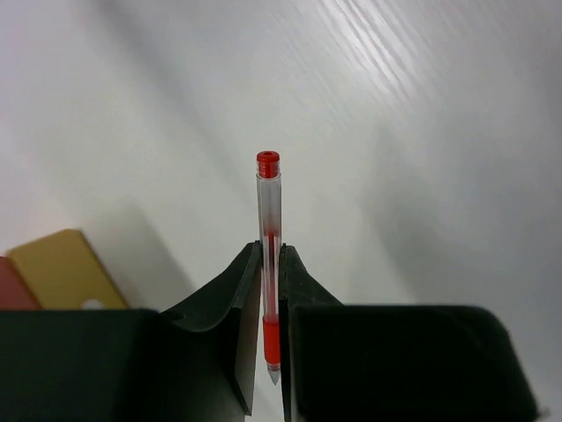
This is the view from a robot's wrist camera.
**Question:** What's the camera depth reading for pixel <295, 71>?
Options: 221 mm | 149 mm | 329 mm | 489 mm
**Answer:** 221 mm

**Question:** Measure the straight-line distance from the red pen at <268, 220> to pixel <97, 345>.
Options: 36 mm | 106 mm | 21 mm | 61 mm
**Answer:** 106 mm

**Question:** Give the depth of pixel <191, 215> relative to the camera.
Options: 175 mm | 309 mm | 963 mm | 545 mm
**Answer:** 309 mm

